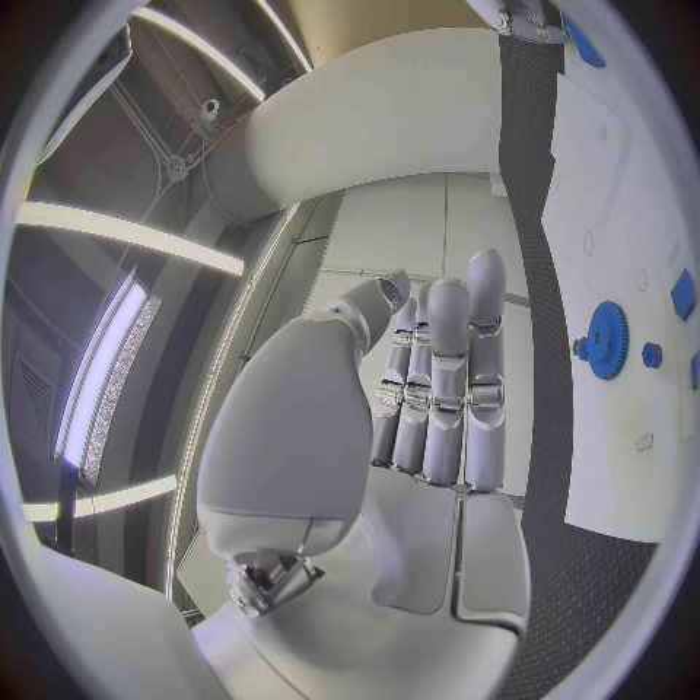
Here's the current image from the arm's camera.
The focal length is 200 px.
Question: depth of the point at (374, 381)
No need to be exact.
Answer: Depth: 39 inches.

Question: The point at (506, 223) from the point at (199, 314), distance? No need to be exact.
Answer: roughly 94 inches

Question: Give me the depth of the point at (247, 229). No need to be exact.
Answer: I'd say 68 inches.

